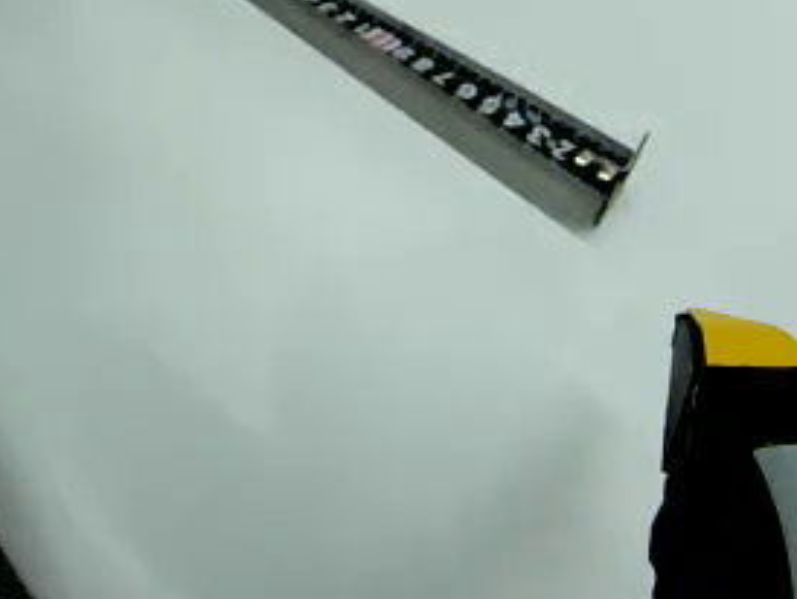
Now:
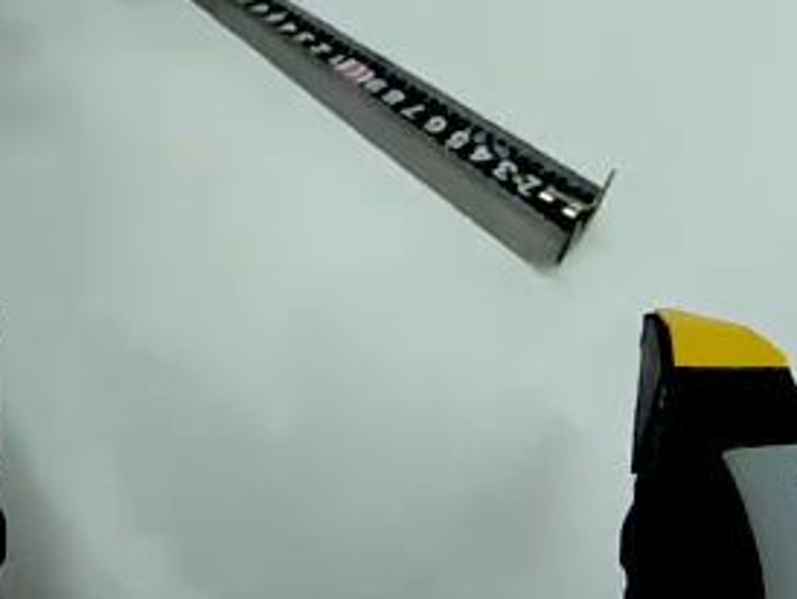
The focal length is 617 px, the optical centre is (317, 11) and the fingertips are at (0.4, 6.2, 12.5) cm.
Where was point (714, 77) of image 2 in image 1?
[733, 46]
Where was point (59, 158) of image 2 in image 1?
[64, 134]
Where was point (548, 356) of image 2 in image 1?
[578, 327]
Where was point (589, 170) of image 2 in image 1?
[621, 134]
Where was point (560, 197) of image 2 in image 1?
[595, 160]
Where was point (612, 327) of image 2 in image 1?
[644, 296]
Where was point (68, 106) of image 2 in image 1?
[77, 82]
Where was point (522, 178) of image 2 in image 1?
[555, 143]
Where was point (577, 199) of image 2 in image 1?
[611, 162]
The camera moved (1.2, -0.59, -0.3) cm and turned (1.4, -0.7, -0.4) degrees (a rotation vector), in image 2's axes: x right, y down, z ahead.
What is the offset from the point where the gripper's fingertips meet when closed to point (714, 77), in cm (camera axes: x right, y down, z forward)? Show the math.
In image 1: (733, 46)
Lens distortion: too large to triangulate
Depth: about 22.8 cm
Right of the camera: about 17.3 cm
Down from the camera: about 2.9 cm
Offset = (right, down, depth) - fingertips = (17.3, 2.9, 22.8) - (0.4, 6.2, 12.5) = (16.9, -3.3, 10.3) cm
Is that point where the fingertips would close? no
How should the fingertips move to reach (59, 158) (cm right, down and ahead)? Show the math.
In image 1: (64, 134)
Lens distortion: too large to triangulate
Depth: about 20.7 cm
Right of the camera: about -9.4 cm
Down from the camera: about 5.4 cm
Offset = (right, down, depth) - fingertips = (-9.4, 5.4, 20.7) - (0.4, 6.2, 12.5) = (-9.8, -0.8, 8.2) cm
Is that point where the fingertips would close? no
